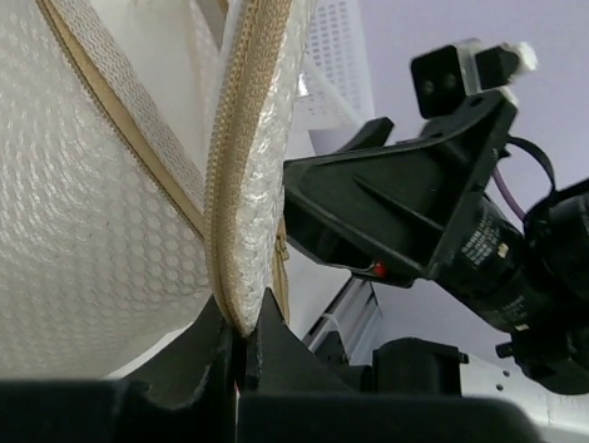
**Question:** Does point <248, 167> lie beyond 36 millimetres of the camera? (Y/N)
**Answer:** Y

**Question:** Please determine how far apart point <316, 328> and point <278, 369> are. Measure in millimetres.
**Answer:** That's roughly 520 millimetres.

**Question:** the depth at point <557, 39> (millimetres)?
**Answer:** Point <557, 39> sits about 606 millimetres away.

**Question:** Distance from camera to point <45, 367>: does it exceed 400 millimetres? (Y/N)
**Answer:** N

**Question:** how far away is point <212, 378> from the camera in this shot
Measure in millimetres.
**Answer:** I'd say 78 millimetres.

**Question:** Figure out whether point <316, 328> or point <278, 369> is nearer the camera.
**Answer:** Point <278, 369> is in front.

